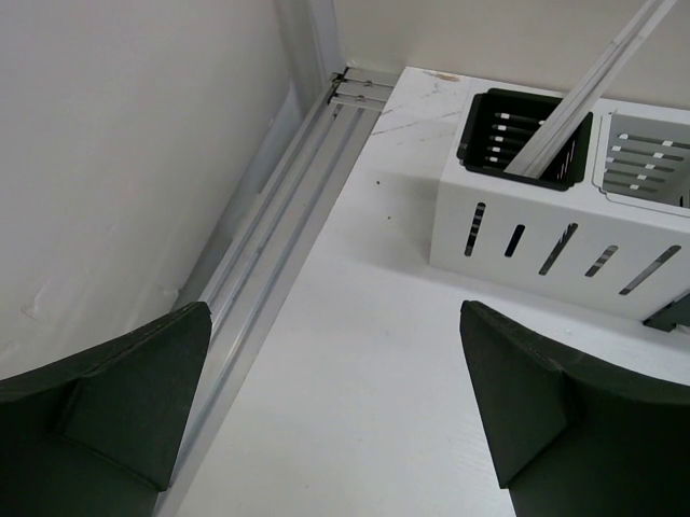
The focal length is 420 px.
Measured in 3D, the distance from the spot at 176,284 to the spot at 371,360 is 24.8 cm.
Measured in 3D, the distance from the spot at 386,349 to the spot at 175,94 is 31.6 cm.
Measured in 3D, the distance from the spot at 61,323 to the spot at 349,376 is 24.0 cm.
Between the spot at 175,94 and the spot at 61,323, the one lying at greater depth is the spot at 175,94.
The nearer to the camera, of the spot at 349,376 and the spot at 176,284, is the spot at 349,376.
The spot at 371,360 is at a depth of 36.5 cm.
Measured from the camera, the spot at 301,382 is 36.3 cm away.
